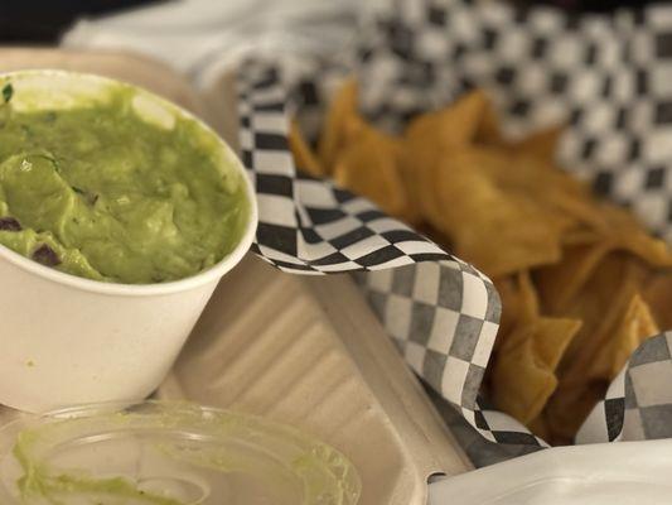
estimated depth of the fried tortilla chip at (491, 219):
0.541 m
estimated depth of the tortilla chip at (599, 370):
0.491 m
estimated depth of the spot at (637, 166):
0.595 m
estimated depth of the spot at (613, 184):
0.601 m
